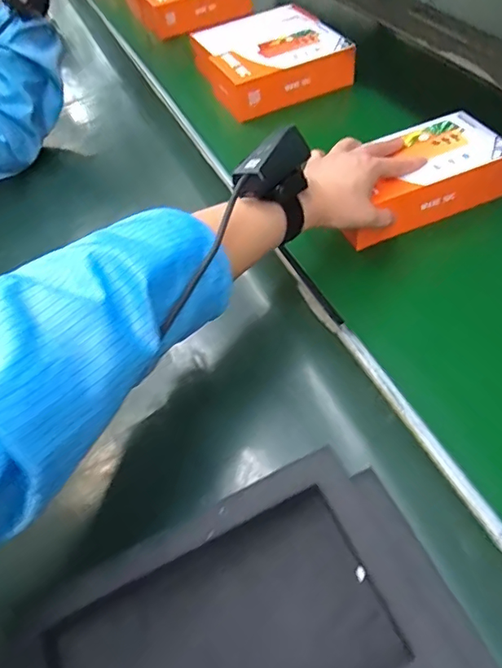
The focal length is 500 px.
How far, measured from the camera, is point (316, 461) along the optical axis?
322 mm

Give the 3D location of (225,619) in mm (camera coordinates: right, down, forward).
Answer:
(-15, 168, 297)

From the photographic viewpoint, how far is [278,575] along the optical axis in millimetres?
306

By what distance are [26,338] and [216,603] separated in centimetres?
19.1

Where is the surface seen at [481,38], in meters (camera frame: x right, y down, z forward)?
(0.366, -0.470, 0.784)

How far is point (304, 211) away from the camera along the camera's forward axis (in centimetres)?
44.1

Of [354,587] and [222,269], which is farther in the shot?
[222,269]

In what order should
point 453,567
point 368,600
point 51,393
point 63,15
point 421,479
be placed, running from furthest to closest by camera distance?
1. point 63,15
2. point 421,479
3. point 453,567
4. point 368,600
5. point 51,393

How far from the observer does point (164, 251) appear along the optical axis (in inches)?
13.00

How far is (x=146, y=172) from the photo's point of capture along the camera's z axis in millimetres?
693

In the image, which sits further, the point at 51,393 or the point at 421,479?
the point at 421,479

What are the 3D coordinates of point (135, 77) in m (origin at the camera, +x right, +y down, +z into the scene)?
(-0.182, -0.405, 0.786)

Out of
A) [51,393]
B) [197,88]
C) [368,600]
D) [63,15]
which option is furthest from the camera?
[63,15]

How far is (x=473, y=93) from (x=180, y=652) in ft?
4.064

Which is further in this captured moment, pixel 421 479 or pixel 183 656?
pixel 421 479

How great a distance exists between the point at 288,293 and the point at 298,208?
9.4 cm

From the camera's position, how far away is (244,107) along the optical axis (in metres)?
0.688

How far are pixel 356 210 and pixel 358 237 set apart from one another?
6.3 cm

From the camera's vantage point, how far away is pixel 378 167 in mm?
475

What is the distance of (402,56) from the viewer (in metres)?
1.245

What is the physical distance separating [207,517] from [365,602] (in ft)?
0.340

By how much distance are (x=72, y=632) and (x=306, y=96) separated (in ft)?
2.276

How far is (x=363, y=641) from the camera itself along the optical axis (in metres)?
0.278
